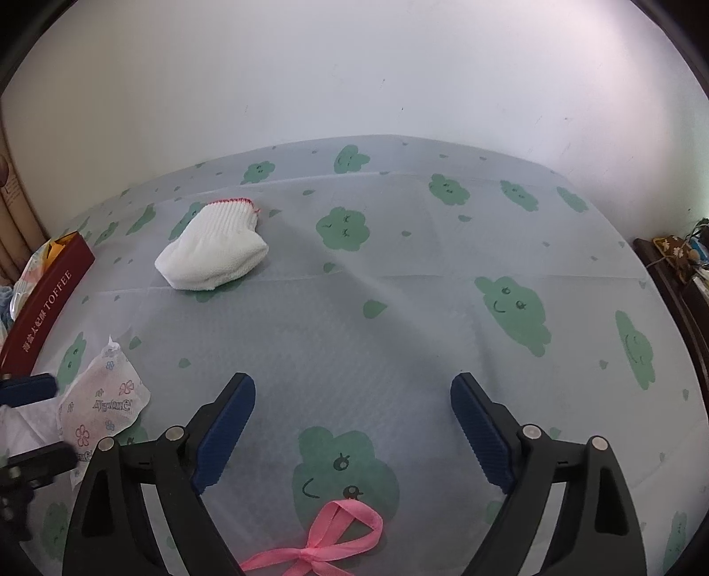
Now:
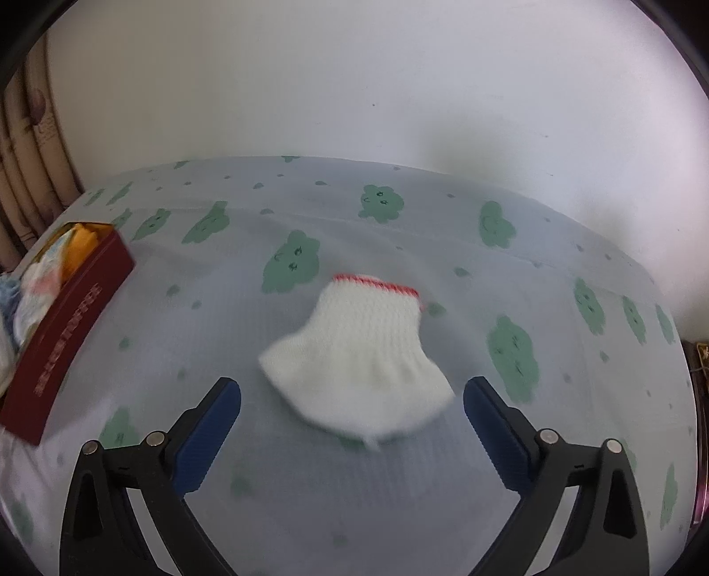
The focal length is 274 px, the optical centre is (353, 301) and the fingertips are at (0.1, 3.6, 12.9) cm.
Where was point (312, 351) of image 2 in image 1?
[177, 246]
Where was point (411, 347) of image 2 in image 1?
[236, 227]
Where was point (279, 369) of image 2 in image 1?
[162, 264]
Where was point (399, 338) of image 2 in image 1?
[226, 224]
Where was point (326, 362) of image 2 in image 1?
[182, 247]
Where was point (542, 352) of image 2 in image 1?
[376, 221]
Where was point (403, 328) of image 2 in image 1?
[231, 218]
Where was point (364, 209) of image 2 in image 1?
[244, 179]
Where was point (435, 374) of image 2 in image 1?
[249, 235]
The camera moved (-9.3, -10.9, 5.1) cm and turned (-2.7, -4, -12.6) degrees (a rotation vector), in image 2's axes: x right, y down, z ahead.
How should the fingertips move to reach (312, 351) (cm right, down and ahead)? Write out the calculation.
Match in image 1: (177, 246)
Lens distortion: too large to triangulate
Estimated depth ≈ 13.9 cm
Right of the camera = (x - centre x) * depth / focal length = (312 - 353) * 13.9 / 274 = -2.1 cm
Down from the camera = (y - centre y) * depth / focal length = (351 - 301) * 13.9 / 274 = 2.5 cm
Offset = (right, down, depth) - fingertips = (-2.1, 2.5, 13.9) - (0.1, 3.6, 12.9) = (-2.2, -1.1, 1.0) cm
Would closing now pinch that exact spot? maybe
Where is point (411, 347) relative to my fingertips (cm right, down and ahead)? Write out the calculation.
Match in image 1: (236, 227)
Lens distortion: too large to triangulate
Estimated depth ≈ 14.5 cm
Right of the camera = (x - centre x) * depth / focal length = (411 - 353) * 14.5 / 274 = 3.1 cm
Down from the camera = (y - centre y) * depth / focal length = (347 - 301) * 14.5 / 274 = 2.4 cm
Offset = (right, down, depth) - fingertips = (3.1, 2.4, 14.5) - (0.1, 3.6, 12.9) = (3.0, -1.2, 1.6) cm
Would closing now pinch that exact spot? no
